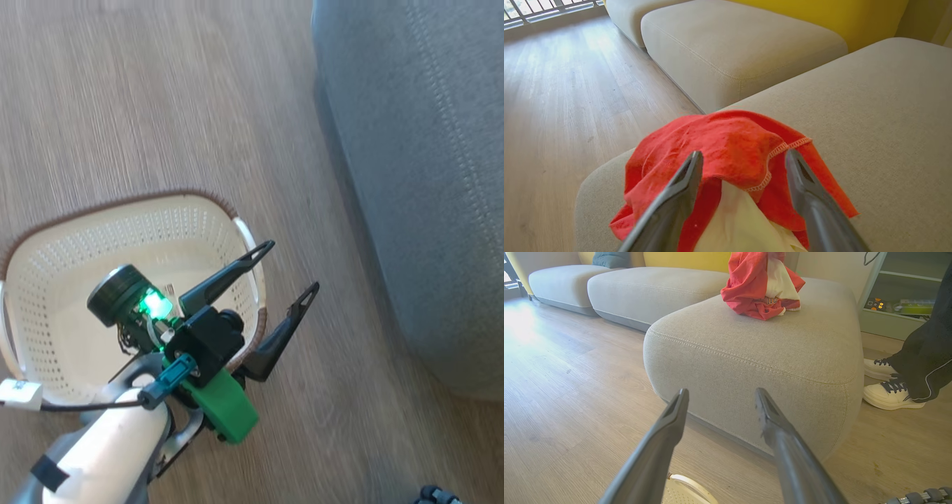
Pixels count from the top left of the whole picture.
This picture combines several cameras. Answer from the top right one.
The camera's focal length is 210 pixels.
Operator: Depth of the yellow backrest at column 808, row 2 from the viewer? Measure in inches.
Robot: about 30.0 inches
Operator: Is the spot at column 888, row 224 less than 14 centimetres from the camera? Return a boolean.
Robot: false
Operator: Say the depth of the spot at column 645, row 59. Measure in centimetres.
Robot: about 150.4 centimetres
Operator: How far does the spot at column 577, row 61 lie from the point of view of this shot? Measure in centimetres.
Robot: about 163.3 centimetres
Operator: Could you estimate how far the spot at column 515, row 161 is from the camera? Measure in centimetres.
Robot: about 92.1 centimetres
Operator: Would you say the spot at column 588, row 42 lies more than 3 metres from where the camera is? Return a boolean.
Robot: false
